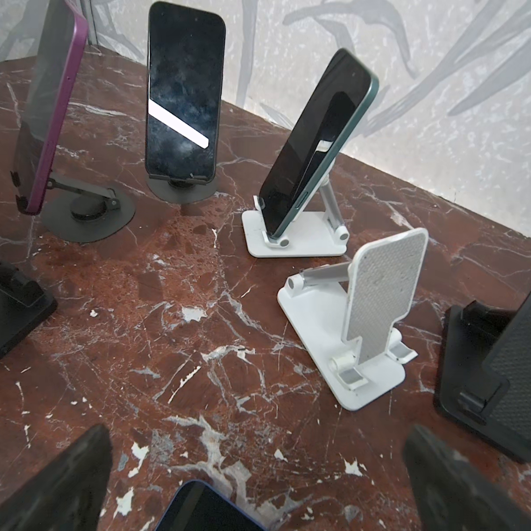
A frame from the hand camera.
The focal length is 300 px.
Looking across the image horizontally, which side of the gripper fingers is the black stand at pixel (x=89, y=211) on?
left
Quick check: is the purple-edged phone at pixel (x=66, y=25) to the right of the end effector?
No.
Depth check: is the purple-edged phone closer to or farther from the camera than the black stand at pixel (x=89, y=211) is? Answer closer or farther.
closer
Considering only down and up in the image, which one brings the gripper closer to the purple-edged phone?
up
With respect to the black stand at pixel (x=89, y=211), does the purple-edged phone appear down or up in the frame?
up
